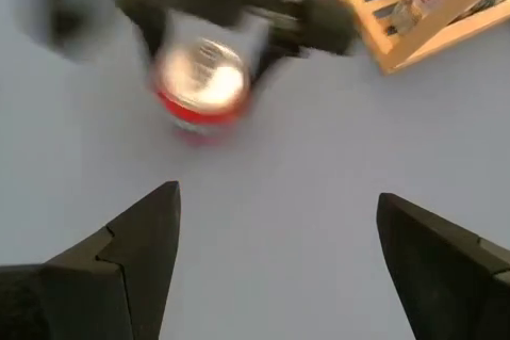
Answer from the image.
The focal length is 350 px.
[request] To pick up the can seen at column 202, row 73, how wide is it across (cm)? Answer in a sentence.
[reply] The estimated width of the can seen at column 202, row 73 is 6.6 cm.
